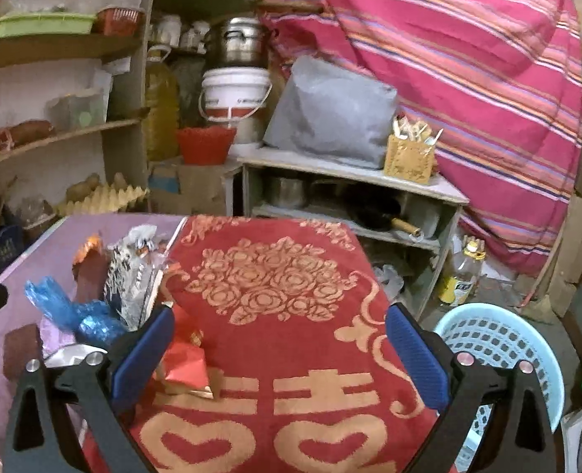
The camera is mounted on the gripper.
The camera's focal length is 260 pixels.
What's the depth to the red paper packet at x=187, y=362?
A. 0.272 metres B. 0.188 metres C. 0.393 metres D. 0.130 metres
B.
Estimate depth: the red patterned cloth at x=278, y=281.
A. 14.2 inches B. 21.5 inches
A.
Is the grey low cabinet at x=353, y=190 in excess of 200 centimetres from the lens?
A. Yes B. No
B.
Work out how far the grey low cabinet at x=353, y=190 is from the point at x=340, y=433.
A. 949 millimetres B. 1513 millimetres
A.
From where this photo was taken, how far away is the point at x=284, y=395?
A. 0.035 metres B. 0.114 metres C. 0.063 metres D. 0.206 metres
D.
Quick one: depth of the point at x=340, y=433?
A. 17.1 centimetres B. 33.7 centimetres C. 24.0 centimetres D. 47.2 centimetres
A.
